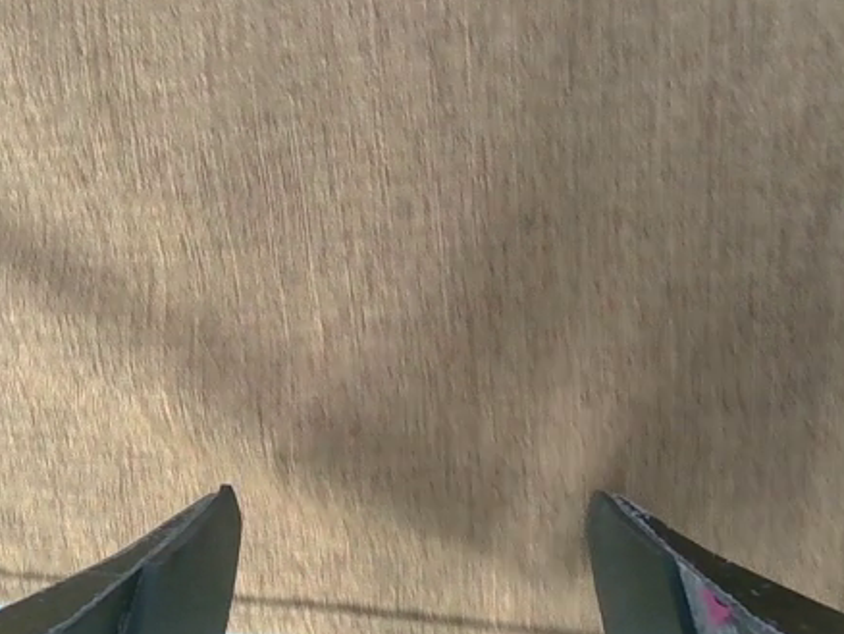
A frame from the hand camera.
Query: How far left or right of the fingertips is the hem seen at column 388, row 619, in cm?
Result: left: 0.6 cm
